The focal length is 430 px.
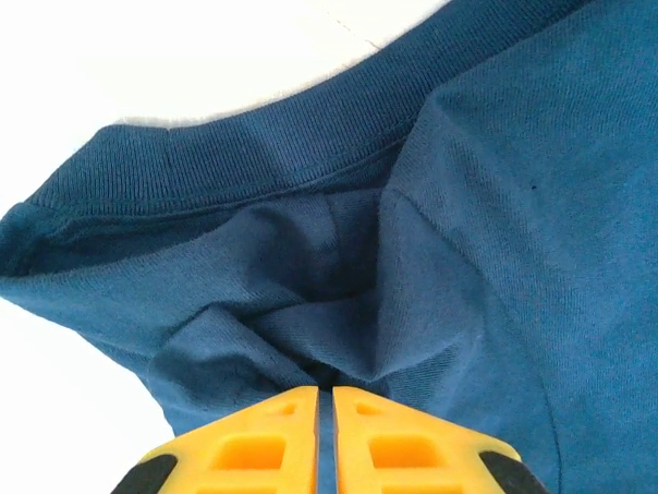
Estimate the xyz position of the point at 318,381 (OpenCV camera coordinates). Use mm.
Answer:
(-3, 35, 113)

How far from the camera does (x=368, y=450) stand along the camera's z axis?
0.065 meters

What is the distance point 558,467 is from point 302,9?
19.0cm

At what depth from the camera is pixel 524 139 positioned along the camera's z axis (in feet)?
0.391

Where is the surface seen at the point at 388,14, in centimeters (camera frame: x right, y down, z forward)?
(1.5, -5.9, 10.8)

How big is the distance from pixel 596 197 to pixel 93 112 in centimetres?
14.6

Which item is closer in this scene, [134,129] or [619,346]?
[134,129]

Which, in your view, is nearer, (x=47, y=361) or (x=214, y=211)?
(x=214, y=211)

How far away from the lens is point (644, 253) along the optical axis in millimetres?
137

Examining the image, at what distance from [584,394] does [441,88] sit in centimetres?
12.7

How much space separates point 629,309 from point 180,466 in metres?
0.150

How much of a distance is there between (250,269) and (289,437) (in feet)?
0.179

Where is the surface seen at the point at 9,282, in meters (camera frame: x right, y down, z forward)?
(-0.079, 0.009, 0.103)

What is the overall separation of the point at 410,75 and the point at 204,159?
0.060 meters

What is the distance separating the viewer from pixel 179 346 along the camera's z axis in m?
0.112

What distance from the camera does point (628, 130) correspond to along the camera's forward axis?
120 millimetres

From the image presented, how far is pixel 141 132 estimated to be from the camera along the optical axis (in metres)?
0.115

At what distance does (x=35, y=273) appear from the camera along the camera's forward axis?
114mm

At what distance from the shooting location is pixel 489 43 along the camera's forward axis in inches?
4.38

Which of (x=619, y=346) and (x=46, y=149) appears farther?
(x=619, y=346)

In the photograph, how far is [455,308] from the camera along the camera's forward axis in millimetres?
119
